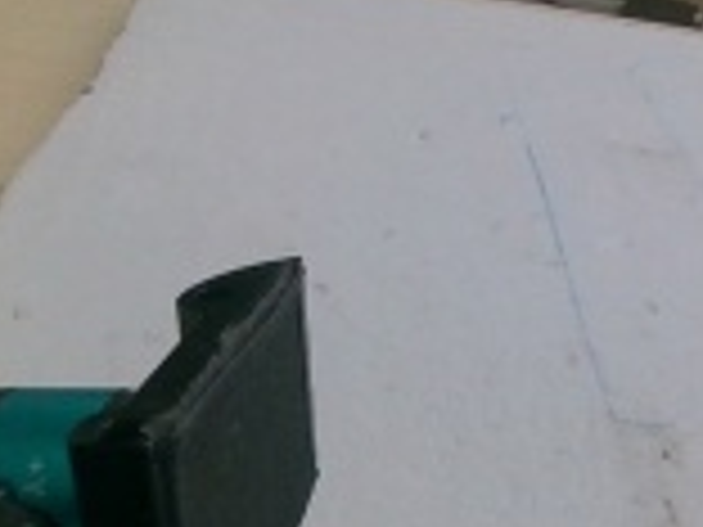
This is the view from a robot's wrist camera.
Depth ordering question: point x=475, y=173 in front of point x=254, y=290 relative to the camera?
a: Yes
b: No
b

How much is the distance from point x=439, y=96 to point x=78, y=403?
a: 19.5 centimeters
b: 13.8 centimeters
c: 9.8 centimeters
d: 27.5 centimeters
d

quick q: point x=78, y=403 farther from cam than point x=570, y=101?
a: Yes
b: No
b

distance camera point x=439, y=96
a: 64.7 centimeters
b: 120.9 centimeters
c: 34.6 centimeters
c

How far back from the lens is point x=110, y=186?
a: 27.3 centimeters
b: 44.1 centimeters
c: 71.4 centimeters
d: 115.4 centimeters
a

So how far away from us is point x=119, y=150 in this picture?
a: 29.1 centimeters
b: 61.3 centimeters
a

